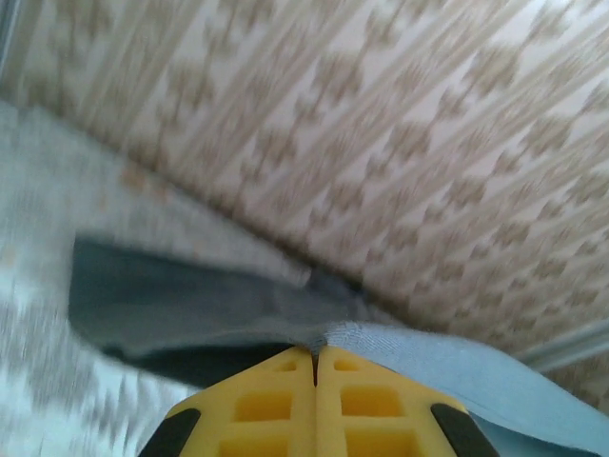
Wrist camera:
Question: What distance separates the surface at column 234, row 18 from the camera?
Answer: Approximately 43.3 cm.

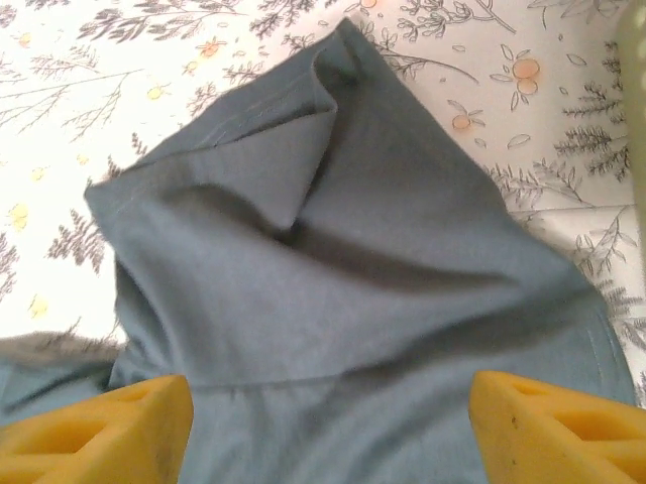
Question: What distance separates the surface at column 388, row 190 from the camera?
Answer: Approximately 20.2 cm.

